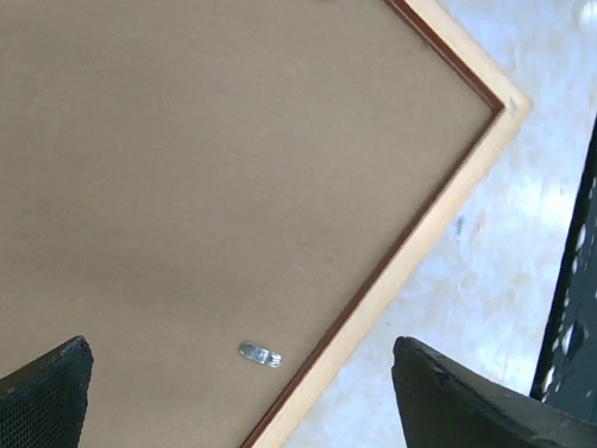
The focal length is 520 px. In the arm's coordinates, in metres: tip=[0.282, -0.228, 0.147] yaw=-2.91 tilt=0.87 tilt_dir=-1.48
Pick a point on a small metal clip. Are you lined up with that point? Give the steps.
Small metal clip: pixel (262, 355)
Where the gripper would land if it went straight down: (205, 319)
Gap right in the picture ≈ 0.030 m
Gap up in the picture ≈ -0.019 m
Picture right, in the arm's axes = (cos(yaw), sin(yaw)) = (cos(-2.91), sin(-2.91)) = (-0.973, -0.230)
Picture up, in the arm's axes = (-sin(yaw), cos(yaw)) = (0.230, -0.973)
Move = gap right · picture right + gap up · picture up = 0.030 · (-0.973, -0.230) + (-0.019) · (0.230, -0.973) = (-0.034, 0.012) m
Target = tip + move = (0.282, -0.228) + (-0.034, 0.012) = (0.248, -0.216) m
Distance to move = √((-0.034)² + 0.012²) = 0.036 m
Lined up (within 0.02 m)? 0.036 ≥ 0.02, so no
